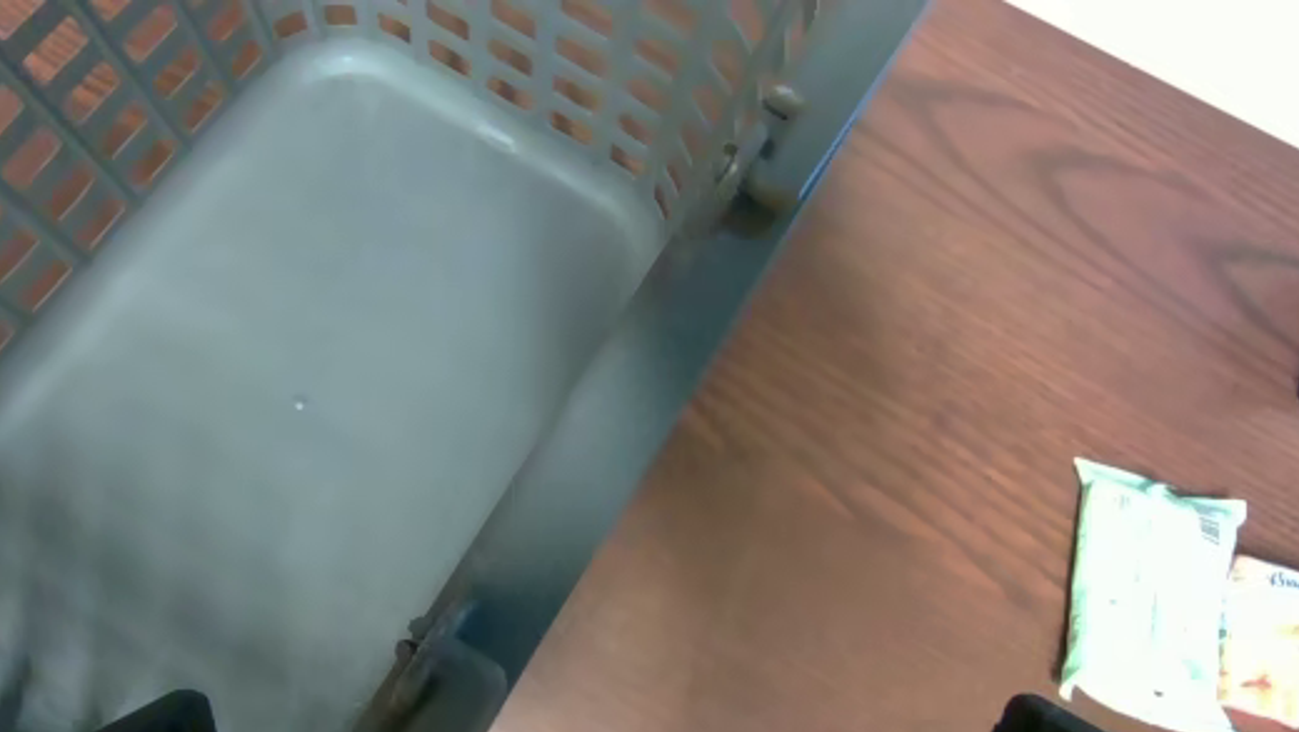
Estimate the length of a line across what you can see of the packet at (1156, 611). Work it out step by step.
Real size: about 12.2 cm
Endpoints: (1148, 719), (1166, 488)
Size in pixels = sqrt((1166 - 1148)^2 + (719 - 488)^2) = 232 px
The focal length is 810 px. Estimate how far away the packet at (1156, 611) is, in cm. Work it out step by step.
Depth = focal length * real size / size in pixels = 810 * 12.2 / 232 = 42.6 cm
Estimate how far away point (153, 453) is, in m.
0.392
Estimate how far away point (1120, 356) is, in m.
0.454
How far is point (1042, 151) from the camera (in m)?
0.483
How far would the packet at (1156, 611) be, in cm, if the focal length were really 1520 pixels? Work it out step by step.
Depth = focal length * real size / size in pixels = 1520 * 12.2 / 232 = 79.9 cm
